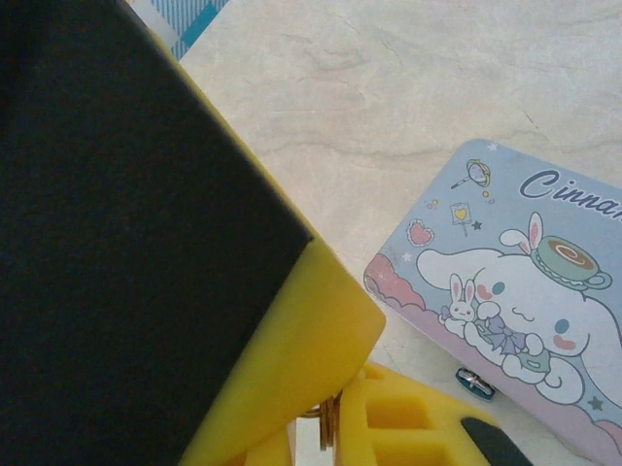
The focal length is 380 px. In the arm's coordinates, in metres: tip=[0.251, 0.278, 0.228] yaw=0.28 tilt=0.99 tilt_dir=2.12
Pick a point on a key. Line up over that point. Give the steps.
Key: pixel (328, 418)
Spot straight below the gripper: (312, 378)
Gap right in the picture ≈ 0.012 m
Gap up in the picture ≈ -0.010 m
Picture right, in the arm's axes = (cos(yaw), sin(yaw)) = (cos(0.28), sin(0.28)) = (0.961, 0.276)
Picture up, in the arm's axes = (-sin(yaw), cos(yaw)) = (-0.276, 0.961)
Move = gap right × picture right + gap up × picture up = 0.012 × (0.961, 0.276) + (-0.010) × (-0.276, 0.961) = (0.014, -0.006) m
Target = tip + move = (0.251, 0.278) + (0.014, -0.006) = (0.265, 0.272) m
Length of the move = √(0.014² + (-0.006)²) = 0.015 m
Lined up to begin with (within 0.02 m)? 0.015 < 0.02, so yes
